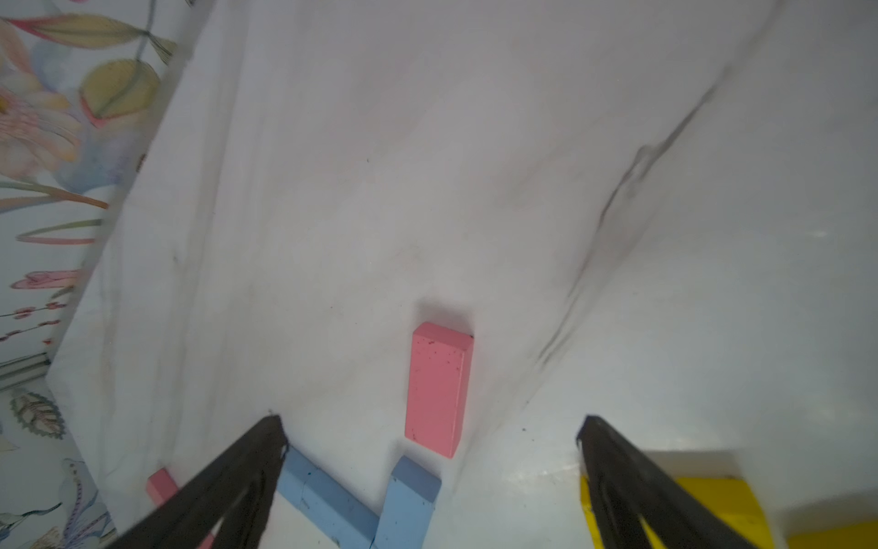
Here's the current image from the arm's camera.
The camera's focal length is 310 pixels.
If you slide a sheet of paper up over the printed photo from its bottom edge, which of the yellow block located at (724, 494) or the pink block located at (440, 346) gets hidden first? the yellow block
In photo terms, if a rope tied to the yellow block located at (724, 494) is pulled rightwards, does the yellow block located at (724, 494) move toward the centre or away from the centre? away from the centre
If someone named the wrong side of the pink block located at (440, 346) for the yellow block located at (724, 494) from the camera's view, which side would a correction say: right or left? right
